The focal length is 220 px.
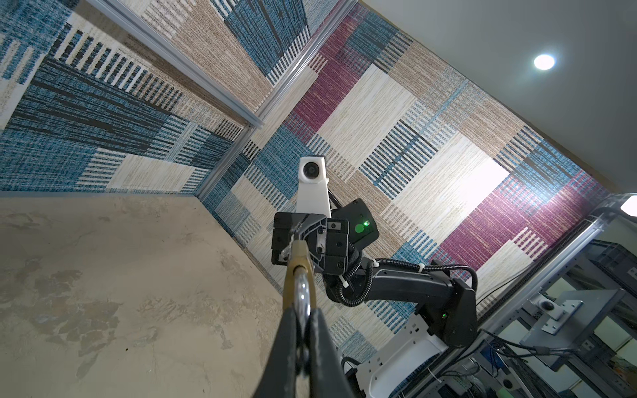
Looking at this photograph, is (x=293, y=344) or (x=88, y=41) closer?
(x=293, y=344)

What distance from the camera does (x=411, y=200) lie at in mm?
758

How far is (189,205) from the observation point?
0.813 meters

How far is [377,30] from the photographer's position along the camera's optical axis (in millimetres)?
792

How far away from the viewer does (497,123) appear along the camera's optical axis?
0.702 metres

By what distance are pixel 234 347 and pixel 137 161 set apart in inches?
20.64

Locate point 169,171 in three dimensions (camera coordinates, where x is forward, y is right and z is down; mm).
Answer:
(741, -451, -64)

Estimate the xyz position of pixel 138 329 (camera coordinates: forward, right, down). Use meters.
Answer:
(0.398, -0.298, 0.230)

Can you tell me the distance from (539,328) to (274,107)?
109.8 cm

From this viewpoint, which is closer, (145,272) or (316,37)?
(145,272)

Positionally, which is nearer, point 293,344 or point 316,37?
point 293,344

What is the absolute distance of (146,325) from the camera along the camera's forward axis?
1.353 feet

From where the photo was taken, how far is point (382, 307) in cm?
78.1

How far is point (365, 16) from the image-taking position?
2.639 feet

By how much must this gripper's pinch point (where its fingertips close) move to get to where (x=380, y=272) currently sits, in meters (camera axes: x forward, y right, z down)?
(0.301, 0.132, 0.082)

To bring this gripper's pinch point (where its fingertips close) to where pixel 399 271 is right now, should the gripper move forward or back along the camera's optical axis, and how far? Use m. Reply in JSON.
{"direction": "forward", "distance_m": 0.314}

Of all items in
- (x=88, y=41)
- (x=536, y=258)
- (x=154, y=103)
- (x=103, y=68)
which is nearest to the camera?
(x=88, y=41)

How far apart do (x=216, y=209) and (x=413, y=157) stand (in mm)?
788

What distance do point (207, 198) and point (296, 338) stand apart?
3.185 ft

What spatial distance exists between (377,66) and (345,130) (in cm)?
23.6

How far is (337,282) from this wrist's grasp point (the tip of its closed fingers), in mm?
283

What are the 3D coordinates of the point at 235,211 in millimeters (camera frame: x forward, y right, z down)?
(925, -293, 74)

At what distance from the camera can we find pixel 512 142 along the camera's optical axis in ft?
2.280

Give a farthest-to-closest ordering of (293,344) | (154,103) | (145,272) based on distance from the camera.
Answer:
(154,103), (145,272), (293,344)

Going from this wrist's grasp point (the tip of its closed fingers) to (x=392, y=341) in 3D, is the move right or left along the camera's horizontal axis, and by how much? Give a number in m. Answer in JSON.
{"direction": "right", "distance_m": 0.187}

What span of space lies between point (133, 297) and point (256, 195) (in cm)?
52.1

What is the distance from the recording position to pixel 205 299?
55.3 centimetres
